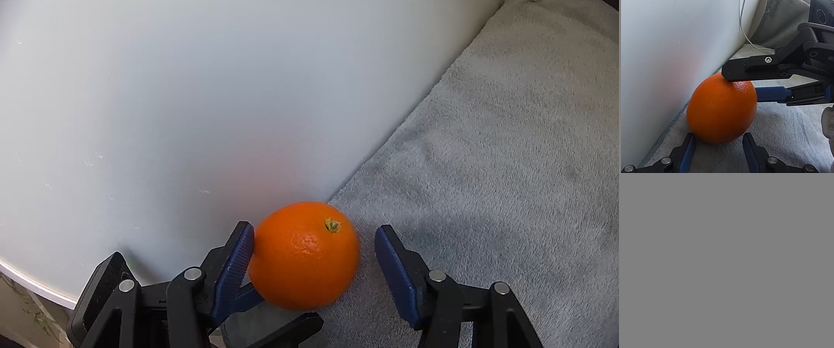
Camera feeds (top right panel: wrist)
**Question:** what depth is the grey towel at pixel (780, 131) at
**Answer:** Approximately 15.2 cm.

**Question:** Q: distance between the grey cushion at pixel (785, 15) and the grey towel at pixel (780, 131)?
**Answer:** The distance is about 31.0 cm.

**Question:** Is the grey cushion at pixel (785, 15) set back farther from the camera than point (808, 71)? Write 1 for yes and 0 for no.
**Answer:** 1

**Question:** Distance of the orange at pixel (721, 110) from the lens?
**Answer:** Roughly 9.0 cm from the viewpoint.

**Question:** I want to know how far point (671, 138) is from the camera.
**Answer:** I'd say 11.4 cm.

